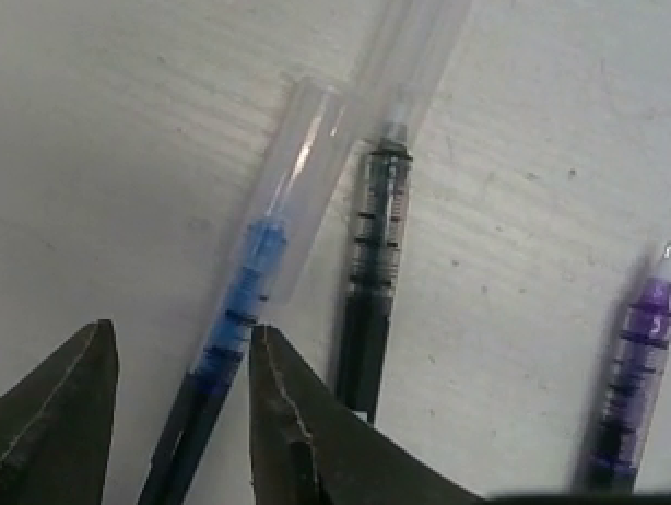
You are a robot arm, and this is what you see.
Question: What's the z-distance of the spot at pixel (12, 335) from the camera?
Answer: 17.0cm

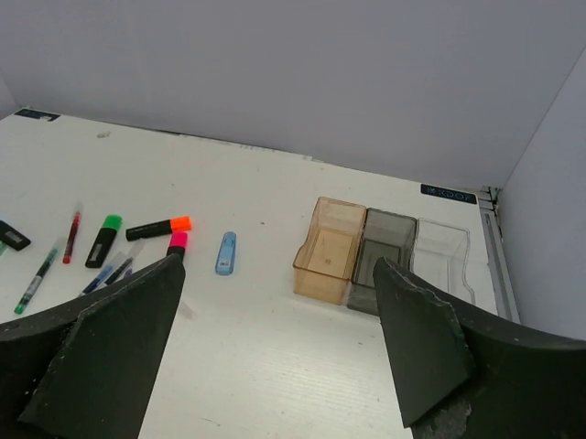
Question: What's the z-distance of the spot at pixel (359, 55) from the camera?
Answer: 65.0cm

